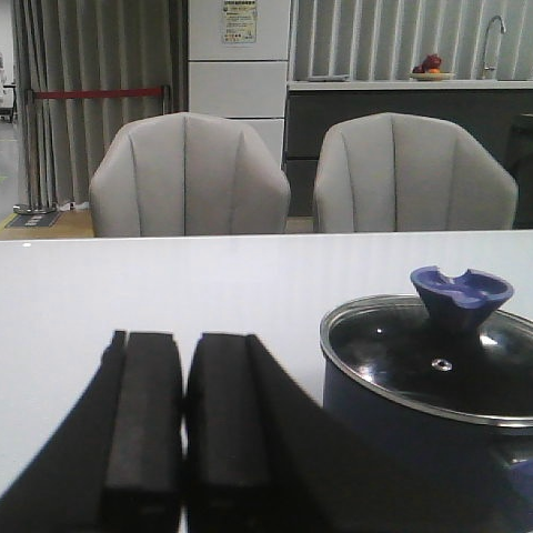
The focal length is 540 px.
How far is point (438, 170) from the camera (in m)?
1.373
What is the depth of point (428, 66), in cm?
343.7
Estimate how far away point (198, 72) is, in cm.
319.3
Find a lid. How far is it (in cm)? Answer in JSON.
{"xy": [483, 374], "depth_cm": 32.5}
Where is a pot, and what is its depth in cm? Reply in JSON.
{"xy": [436, 378], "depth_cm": 32.7}
